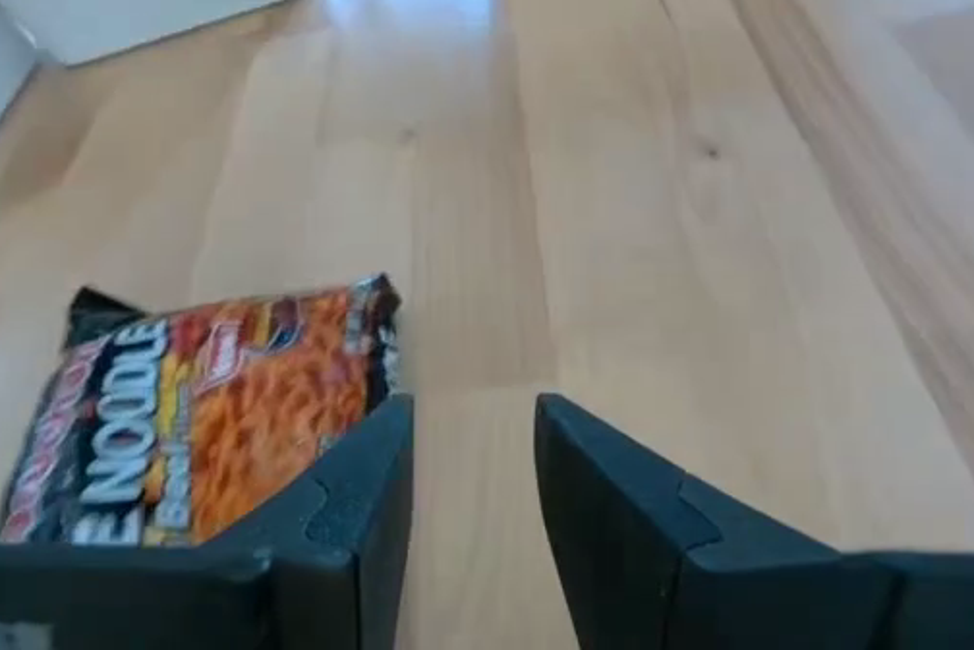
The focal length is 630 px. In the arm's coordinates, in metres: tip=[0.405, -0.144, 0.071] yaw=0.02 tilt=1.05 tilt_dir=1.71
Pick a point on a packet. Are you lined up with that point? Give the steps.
Packet: at (207, 418)
Spot straight below the gripper: (512, 558)
Gap right in the picture ≈ -0.076 m
Gap up in the picture ≈ 0.031 m
Picture right, in the arm's axes = (cos(yaw), sin(yaw)) = (cos(0.02), sin(0.02)) = (1.000, 0.020)
Picture up, in the arm's axes = (-sin(yaw), cos(yaw)) = (-0.020, 1.000)
Move = gap right × picture right + gap up × picture up = -0.076 × (1.000, 0.020) + 0.031 × (-0.020, 1.000) = (-0.077, 0.029) m
New position = tip + move = (0.405, -0.144) + (-0.077, 0.029) = (0.328, -0.115) m
Distance to move = √((-0.077)² + 0.029²) = 0.082 m
Lined up (within 0.02 m)? 0.082 ≥ 0.02, so no
